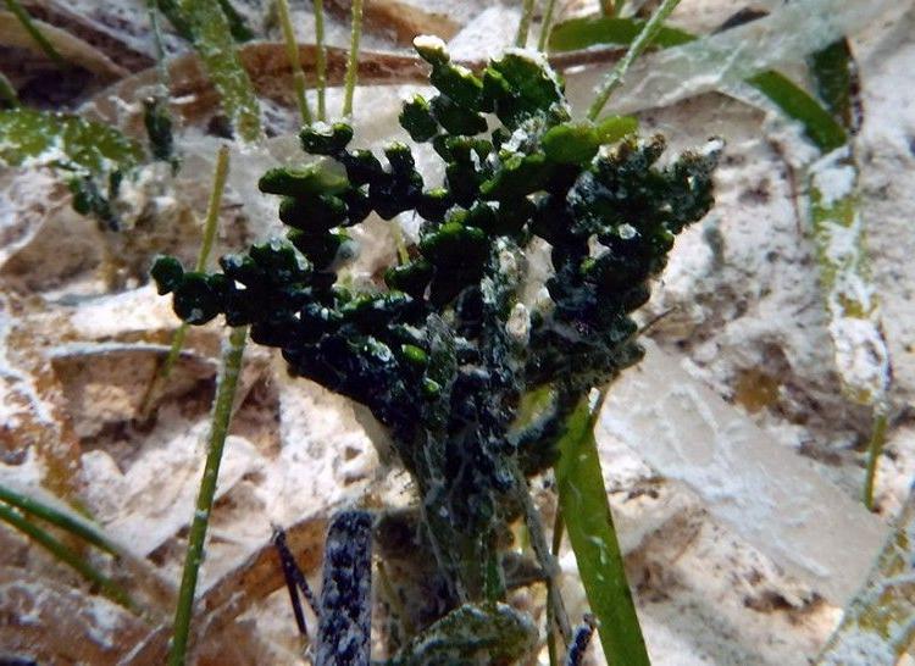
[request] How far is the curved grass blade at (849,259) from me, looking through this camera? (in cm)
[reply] 20.5cm.
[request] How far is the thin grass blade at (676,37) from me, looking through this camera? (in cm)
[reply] 24.6cm.
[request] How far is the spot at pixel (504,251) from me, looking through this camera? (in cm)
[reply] 14.0cm.
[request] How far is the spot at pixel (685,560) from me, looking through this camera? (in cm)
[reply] 18.1cm.
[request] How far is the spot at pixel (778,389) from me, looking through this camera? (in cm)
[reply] 20.0cm.
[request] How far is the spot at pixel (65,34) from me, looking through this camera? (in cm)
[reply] 26.1cm.
